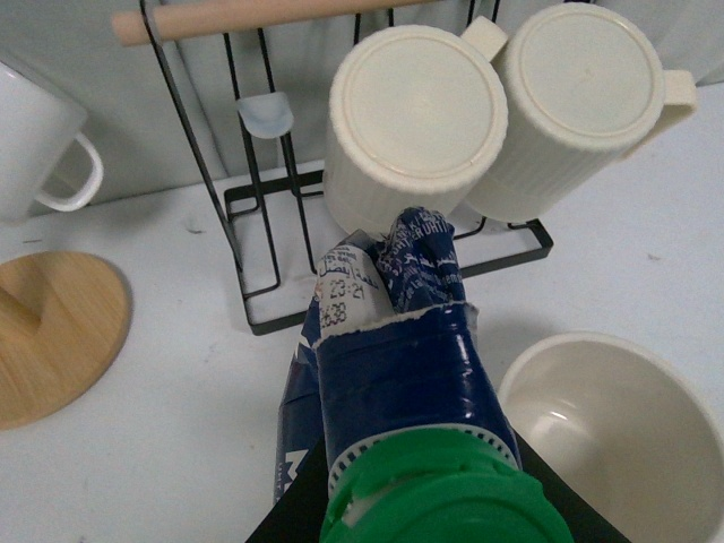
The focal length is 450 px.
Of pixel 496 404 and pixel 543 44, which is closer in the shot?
pixel 496 404

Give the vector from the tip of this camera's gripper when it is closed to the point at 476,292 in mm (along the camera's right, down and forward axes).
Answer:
(73, -11, 221)

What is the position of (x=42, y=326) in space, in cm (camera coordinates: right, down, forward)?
(-20.5, 3.1, 28.7)

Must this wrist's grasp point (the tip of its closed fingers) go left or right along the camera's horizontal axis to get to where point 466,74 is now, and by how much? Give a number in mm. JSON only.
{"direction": "right", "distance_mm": 35}

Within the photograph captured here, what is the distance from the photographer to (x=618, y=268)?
1.104 feet

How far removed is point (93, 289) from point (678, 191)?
46.6 cm

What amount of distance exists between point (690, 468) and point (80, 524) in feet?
0.982

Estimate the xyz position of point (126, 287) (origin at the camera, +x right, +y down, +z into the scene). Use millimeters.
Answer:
(-167, 7, 318)

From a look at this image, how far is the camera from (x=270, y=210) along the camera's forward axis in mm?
355

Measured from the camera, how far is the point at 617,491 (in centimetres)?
23.5

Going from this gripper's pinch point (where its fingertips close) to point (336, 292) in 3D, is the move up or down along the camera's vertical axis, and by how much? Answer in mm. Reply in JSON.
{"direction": "up", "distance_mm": 19}

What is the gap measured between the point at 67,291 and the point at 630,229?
42.0cm

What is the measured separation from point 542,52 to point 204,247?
0.255 metres

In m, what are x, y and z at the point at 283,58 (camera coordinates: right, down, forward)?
(-0.047, -0.132, 0.270)

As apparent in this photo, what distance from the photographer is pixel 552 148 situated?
0.651 feet

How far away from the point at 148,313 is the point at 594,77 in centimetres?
29.4

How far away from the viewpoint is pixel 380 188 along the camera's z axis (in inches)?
7.20

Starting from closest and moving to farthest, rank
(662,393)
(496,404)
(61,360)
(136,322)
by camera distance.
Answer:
(496,404), (662,393), (61,360), (136,322)

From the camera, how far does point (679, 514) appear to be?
7.66 inches

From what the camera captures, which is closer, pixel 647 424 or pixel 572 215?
pixel 647 424

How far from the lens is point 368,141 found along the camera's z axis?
0.178 meters

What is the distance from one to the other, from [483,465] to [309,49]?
27.6cm

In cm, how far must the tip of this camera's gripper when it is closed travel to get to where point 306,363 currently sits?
2.4

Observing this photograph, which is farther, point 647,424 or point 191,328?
point 191,328

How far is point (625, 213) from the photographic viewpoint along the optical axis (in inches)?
14.49

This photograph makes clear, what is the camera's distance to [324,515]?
0.201ft

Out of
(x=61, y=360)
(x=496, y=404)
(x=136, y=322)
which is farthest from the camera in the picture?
(x=136, y=322)
